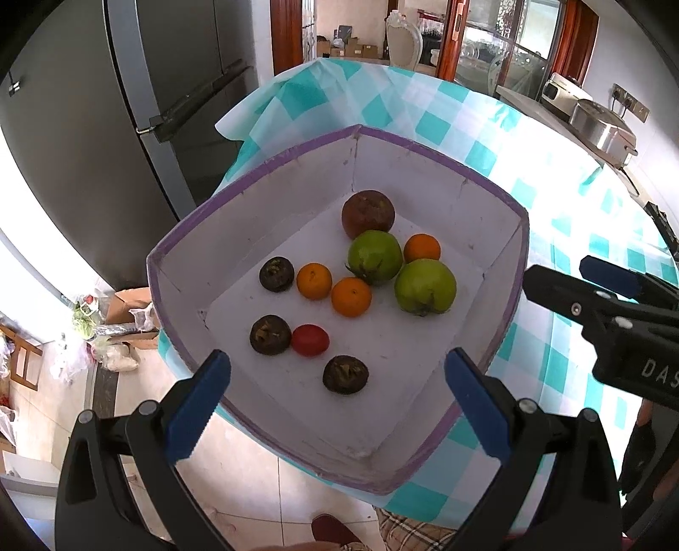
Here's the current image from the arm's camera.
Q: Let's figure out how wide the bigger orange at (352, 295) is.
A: 4cm
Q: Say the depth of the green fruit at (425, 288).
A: 24cm
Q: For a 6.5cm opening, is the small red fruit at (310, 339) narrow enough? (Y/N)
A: Y
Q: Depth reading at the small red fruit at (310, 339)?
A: 24cm
